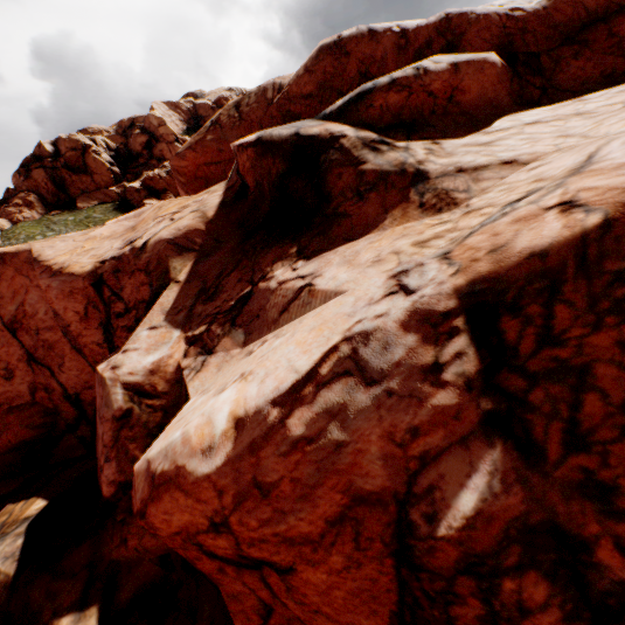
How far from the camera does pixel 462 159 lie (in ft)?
34.4

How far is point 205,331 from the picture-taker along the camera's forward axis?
37.9 feet

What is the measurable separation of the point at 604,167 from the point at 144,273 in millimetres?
14307

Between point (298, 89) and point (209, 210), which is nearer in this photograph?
point (209, 210)

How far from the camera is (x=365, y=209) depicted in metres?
11.2

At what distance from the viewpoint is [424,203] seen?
9.97 m

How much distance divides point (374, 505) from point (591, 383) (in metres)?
3.39

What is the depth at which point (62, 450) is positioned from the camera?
19.4 metres

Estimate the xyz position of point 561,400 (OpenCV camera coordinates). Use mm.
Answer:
(3230, 1121, 4887)

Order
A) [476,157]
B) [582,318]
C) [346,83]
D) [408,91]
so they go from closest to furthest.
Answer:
[582,318] < [476,157] < [408,91] < [346,83]

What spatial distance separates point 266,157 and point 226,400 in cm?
1017

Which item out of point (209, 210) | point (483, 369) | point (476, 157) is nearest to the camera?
point (483, 369)

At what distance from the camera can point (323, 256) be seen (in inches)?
426

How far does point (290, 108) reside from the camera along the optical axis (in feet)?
62.1

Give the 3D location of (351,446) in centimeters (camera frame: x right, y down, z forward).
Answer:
(56, 193, 555)

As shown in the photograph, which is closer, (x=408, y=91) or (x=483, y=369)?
(x=483, y=369)

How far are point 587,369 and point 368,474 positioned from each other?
10.7ft

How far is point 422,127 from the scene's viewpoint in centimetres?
1306

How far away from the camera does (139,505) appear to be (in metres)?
6.90

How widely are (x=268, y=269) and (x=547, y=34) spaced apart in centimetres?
1504

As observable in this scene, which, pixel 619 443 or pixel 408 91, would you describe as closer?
pixel 619 443

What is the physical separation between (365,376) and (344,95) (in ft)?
53.0

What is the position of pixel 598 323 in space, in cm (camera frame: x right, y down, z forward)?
(367, 12, 476)
